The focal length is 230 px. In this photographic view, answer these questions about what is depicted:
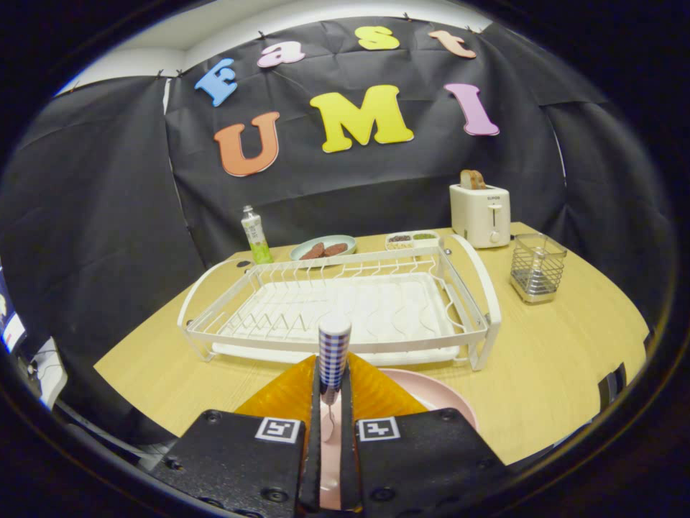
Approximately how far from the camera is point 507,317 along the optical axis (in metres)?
0.277

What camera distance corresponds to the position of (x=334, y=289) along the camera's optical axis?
0.459 m

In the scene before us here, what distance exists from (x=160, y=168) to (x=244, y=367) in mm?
1071

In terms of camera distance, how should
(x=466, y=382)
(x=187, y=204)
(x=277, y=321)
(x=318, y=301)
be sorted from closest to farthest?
(x=466, y=382), (x=277, y=321), (x=318, y=301), (x=187, y=204)

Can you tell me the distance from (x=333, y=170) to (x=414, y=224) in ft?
1.247

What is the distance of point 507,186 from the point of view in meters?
0.720

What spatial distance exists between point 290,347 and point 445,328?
0.211 m

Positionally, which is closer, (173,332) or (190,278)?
(173,332)

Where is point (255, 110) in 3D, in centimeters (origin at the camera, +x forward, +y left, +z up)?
(72.9, 36.7, 73.3)

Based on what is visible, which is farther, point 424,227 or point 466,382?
point 424,227

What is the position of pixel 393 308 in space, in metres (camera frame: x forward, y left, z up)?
(0.368, -0.080, -0.092)

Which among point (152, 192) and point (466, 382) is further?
point (152, 192)

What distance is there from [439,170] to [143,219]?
120.7 centimetres

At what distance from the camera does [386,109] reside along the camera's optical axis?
0.688m

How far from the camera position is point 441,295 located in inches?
15.12

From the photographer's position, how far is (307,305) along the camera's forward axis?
1.346ft

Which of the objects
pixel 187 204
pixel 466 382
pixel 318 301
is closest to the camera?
pixel 466 382

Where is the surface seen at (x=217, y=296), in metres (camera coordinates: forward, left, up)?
(0.526, 0.328, -0.108)

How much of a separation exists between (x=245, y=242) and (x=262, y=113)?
0.675 meters

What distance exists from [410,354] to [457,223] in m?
0.557

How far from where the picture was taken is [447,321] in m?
0.306

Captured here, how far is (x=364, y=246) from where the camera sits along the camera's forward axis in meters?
0.740

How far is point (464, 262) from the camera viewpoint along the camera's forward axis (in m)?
0.501
